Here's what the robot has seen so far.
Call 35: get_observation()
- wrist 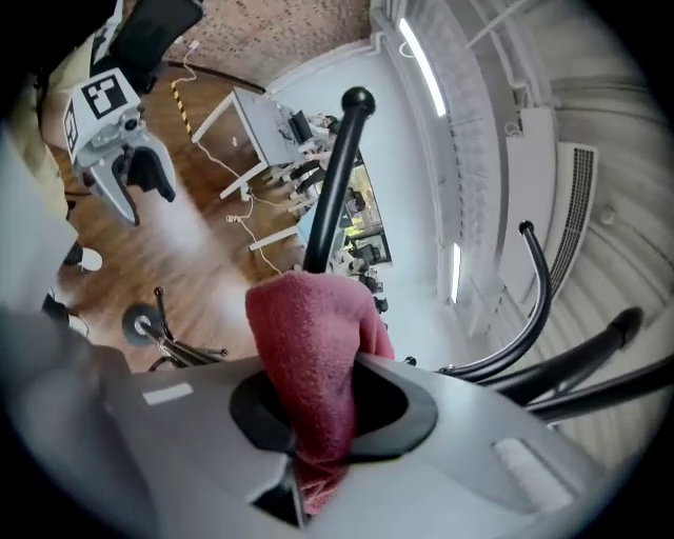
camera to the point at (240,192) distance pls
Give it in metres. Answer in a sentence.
The image puts the point at (240,192) at a depth of 1.67 m.
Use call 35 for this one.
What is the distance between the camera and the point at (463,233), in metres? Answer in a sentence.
Relative to the camera, the point at (463,233) sits at a depth of 2.70 m.
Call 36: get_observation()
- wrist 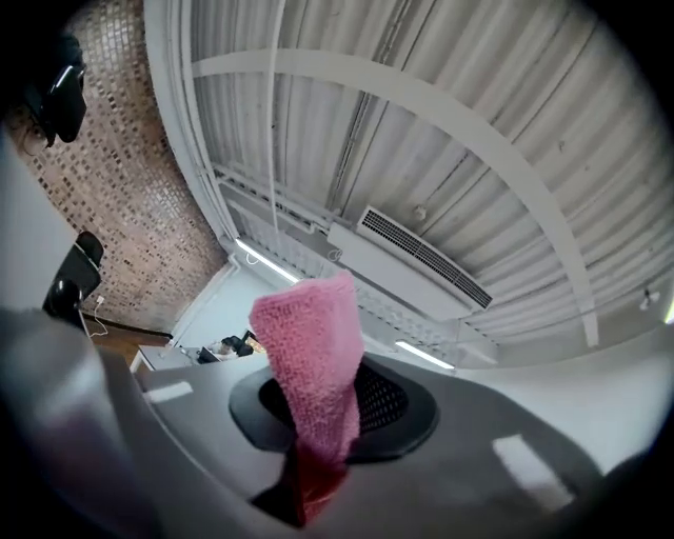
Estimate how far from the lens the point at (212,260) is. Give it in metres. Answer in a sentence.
Along the camera's viewing axis, the point at (212,260) is 2.88 m out.
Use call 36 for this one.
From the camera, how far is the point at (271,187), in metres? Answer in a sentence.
The distance from the camera to the point at (271,187) comes out to 1.23 m.
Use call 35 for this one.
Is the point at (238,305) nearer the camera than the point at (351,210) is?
yes
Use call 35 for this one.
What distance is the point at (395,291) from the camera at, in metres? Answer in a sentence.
The distance between the lens and the point at (395,291) is 4.19 m.
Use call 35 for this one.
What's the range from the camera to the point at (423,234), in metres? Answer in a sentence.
The distance from the camera to the point at (423,234) comes out to 3.28 m.
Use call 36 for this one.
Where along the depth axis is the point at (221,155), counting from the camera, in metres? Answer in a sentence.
The range from the camera to the point at (221,155) is 1.73 m.
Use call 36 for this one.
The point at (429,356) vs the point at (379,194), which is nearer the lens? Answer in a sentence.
Between the point at (429,356) and the point at (379,194), the one more in the foreground is the point at (379,194).
